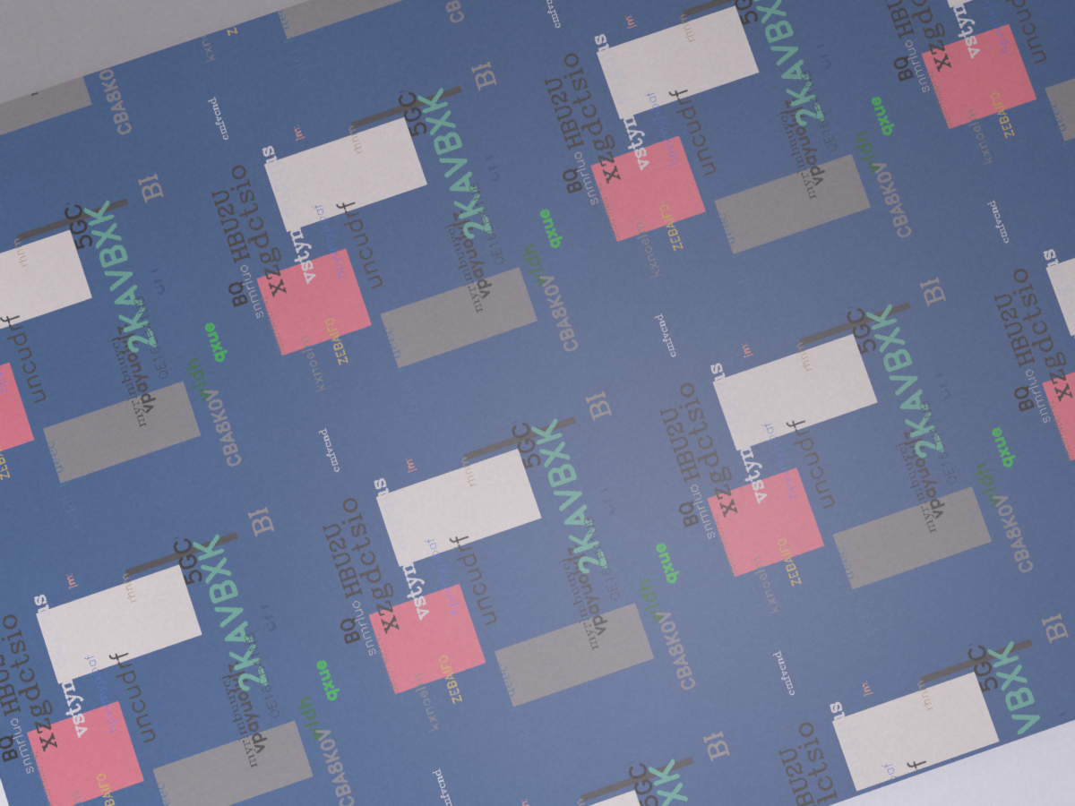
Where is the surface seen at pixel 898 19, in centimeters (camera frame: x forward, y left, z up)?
(33.5, -6.6, 7.0)

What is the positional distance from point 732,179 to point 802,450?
0.165 ft

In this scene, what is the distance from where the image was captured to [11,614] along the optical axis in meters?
0.327

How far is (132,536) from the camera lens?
32.8 centimetres

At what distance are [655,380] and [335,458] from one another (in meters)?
0.059

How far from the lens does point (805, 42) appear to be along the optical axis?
33.5cm

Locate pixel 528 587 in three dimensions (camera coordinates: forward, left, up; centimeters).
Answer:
(32.7, 0.2, -3.3)

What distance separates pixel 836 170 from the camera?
33.3 cm

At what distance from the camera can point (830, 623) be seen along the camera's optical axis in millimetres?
327

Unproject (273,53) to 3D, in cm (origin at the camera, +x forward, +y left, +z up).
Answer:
(33.5, 4.8, 6.3)

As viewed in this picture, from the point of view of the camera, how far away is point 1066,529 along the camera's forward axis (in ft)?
1.076

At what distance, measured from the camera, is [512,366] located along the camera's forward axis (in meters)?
0.330

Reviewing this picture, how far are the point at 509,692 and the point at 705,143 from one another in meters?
0.105

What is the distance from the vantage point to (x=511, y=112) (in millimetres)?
334

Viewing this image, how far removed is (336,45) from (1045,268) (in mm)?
134

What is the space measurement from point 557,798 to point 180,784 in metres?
0.066

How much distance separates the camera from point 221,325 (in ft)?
1.085

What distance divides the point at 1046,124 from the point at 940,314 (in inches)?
1.58
